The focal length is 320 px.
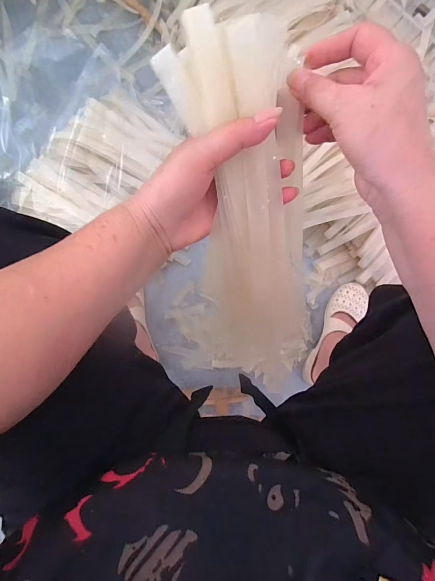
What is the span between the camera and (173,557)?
16.8 centimetres

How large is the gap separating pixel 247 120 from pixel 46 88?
2.435 feet

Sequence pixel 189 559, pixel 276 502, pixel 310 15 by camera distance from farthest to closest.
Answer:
pixel 310 15, pixel 276 502, pixel 189 559

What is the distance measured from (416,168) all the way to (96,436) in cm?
34.9

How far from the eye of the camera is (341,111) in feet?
0.698

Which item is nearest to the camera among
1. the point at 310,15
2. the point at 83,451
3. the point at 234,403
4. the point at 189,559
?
the point at 189,559

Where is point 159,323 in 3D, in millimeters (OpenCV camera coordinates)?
(-126, 73, 696)

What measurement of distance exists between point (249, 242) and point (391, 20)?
0.851 m

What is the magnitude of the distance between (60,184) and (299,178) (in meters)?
0.512

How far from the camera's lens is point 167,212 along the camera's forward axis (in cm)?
24.1

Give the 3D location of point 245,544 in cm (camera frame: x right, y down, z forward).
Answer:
(1.6, 14.8, 18.3)

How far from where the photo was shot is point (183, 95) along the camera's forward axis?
22.2cm

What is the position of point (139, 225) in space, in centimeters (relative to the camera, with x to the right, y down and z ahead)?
(-5.8, -4.9, 24.0)

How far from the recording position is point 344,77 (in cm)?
25.3

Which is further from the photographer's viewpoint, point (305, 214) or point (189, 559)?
point (305, 214)

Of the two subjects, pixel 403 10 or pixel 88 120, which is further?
pixel 403 10

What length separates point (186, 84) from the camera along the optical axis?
220 mm

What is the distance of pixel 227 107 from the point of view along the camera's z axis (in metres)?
0.226

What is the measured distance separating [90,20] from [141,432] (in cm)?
93.6

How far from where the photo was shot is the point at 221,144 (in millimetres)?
222

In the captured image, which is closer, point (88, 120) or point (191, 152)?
point (191, 152)

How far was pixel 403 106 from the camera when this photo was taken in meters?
0.201
